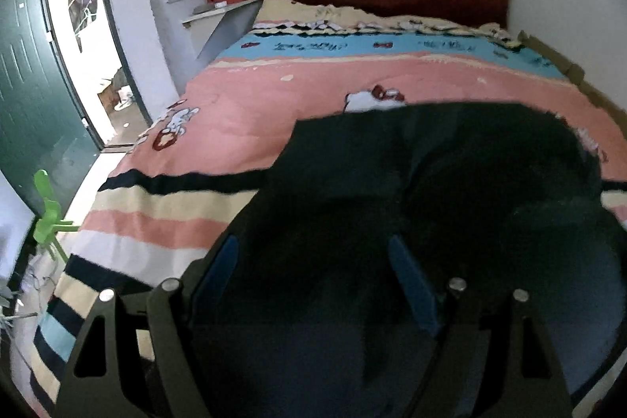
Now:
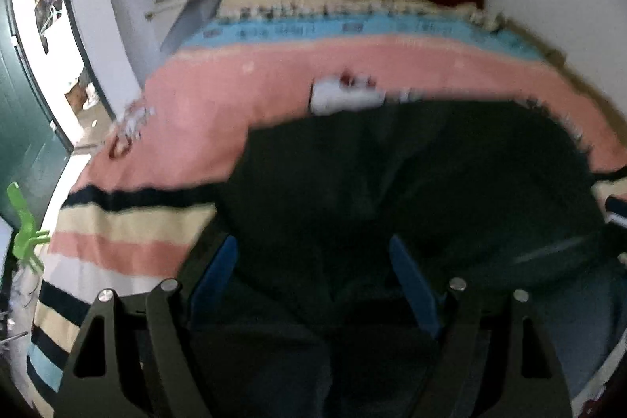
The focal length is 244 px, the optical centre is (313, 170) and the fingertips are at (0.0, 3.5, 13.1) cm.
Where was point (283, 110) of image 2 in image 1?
[319, 116]
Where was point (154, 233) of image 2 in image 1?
[199, 211]
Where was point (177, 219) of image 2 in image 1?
[222, 200]
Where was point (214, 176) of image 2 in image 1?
[259, 166]
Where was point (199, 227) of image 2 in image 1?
[241, 207]
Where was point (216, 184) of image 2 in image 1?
[262, 170]
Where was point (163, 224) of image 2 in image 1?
[208, 203]
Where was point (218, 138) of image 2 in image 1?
[260, 136]
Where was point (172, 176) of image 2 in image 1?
[217, 165]
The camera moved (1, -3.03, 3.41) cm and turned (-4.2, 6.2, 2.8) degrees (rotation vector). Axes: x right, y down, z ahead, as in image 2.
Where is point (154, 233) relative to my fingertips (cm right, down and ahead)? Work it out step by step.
In image 1: (199, 211)
Lens distortion: too large to triangulate
Depth ~ 21.2 cm
Right of the camera ~ -16.8 cm
Down from the camera ~ 6.7 cm
Offset = (right, down, depth) - fingertips = (-16.8, 6.7, 21.2) - (0.0, 3.5, 13.1) = (-16.8, 3.2, 8.1) cm
Between the fingers? no
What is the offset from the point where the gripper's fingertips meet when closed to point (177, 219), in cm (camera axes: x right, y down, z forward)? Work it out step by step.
In image 1: (222, 200)
Lens distortion: too large to triangulate
Depth ~ 22.5 cm
Right of the camera ~ -14.4 cm
Down from the camera ~ 5.2 cm
Offset = (right, down, depth) - fingertips = (-14.4, 5.2, 22.5) - (0.0, 3.5, 13.1) = (-14.4, 1.7, 9.4) cm
Between the fingers? no
